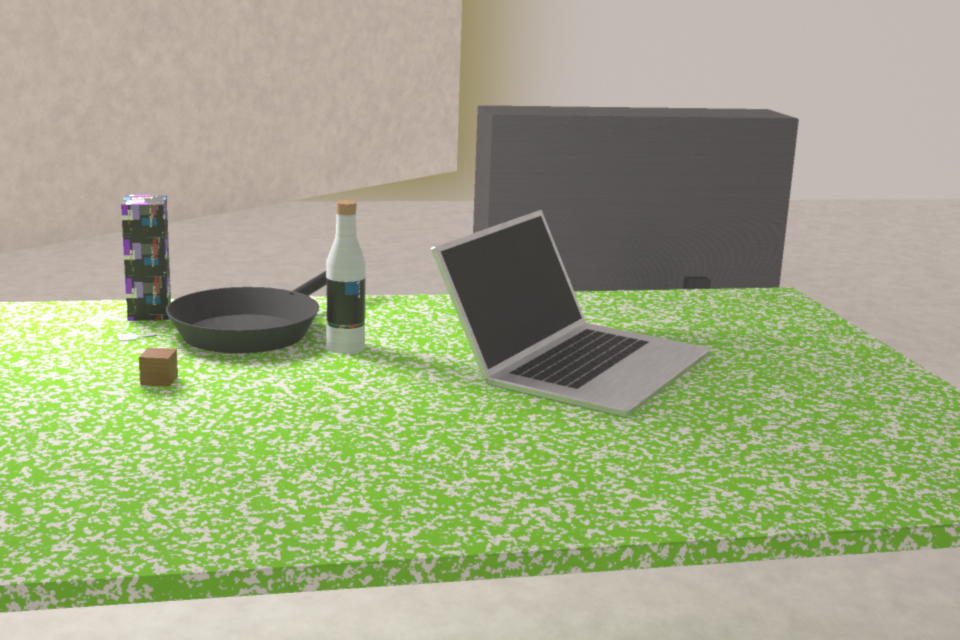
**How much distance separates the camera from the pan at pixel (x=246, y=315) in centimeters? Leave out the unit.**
198

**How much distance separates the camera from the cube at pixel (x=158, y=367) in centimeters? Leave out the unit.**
166

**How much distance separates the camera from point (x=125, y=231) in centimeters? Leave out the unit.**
190

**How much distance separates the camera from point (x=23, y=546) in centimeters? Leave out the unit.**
121

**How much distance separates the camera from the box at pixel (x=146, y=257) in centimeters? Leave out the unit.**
192

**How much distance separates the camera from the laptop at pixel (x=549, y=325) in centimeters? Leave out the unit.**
189

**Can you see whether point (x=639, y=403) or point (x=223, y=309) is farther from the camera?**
point (x=223, y=309)

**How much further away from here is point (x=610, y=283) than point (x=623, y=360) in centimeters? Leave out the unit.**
152

